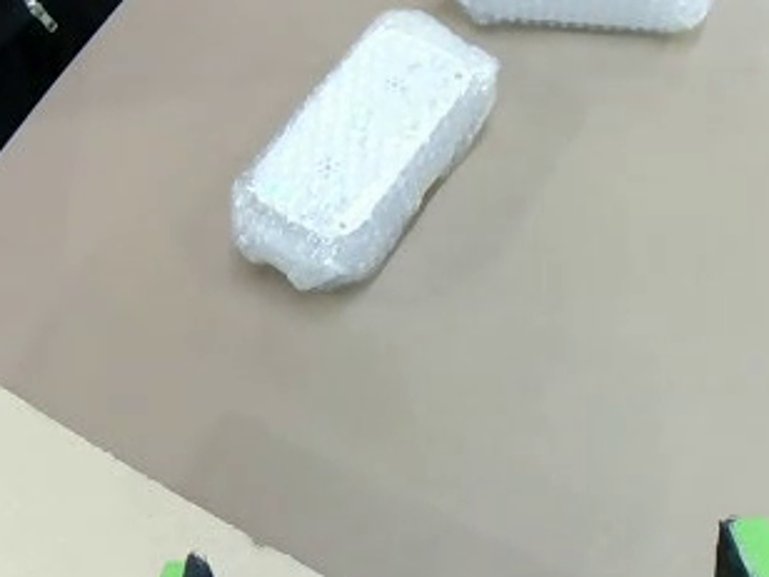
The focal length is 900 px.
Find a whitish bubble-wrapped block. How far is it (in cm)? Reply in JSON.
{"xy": [323, 206], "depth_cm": 46.8}
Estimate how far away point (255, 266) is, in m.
0.51
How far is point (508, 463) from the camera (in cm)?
46.2
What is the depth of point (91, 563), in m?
0.34
